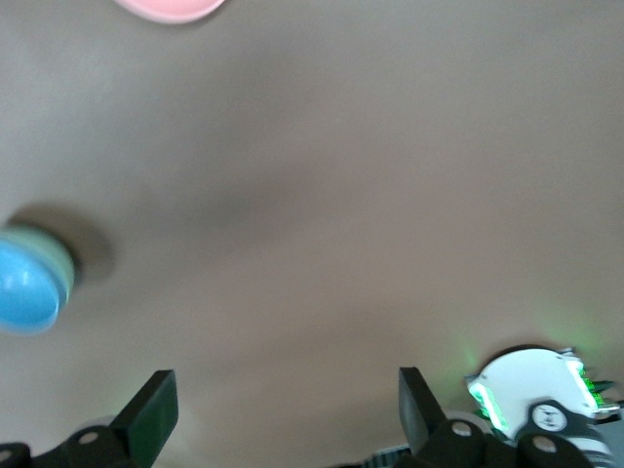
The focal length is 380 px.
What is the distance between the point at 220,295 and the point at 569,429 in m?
0.533

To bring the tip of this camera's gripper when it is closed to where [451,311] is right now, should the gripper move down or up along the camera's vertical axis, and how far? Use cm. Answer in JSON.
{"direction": "down", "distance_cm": 5.6}

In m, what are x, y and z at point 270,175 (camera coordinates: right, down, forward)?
(-0.052, -0.071, 0.446)

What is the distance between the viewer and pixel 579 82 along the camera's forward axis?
1.268 feet

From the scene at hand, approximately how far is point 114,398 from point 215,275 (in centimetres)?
37.3

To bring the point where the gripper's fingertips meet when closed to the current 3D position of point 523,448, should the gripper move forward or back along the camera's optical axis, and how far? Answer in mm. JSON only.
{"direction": "back", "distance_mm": 67}

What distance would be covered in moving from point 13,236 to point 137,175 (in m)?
0.169

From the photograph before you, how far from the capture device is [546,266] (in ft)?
1.725

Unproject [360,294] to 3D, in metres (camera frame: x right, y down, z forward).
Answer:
(0.067, 0.087, 0.555)

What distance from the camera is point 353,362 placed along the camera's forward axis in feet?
2.106

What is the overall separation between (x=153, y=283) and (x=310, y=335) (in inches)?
9.90

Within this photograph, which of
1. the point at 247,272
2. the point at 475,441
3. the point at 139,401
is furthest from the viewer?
the point at 247,272

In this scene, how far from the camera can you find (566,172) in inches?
17.47

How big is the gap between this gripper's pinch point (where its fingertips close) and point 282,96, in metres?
0.309

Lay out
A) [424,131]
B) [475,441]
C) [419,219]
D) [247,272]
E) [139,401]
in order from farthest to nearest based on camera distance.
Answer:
1. [247,272]
2. [419,219]
3. [424,131]
4. [139,401]
5. [475,441]

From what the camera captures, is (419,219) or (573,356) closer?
(419,219)

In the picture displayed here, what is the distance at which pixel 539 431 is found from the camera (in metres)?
0.537

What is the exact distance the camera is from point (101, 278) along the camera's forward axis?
535mm

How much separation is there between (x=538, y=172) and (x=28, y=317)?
64.9 cm

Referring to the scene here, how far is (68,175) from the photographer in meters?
0.446

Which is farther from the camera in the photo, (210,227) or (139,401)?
(210,227)

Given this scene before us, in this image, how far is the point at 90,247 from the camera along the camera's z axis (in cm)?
50.5

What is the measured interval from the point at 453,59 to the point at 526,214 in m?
0.224

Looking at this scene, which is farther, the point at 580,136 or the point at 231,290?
the point at 231,290

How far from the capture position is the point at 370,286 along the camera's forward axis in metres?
0.545

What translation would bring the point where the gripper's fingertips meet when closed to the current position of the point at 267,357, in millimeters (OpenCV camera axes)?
(-68, 145, 470)

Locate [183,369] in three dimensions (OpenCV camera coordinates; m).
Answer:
(-0.226, 0.231, 0.649)
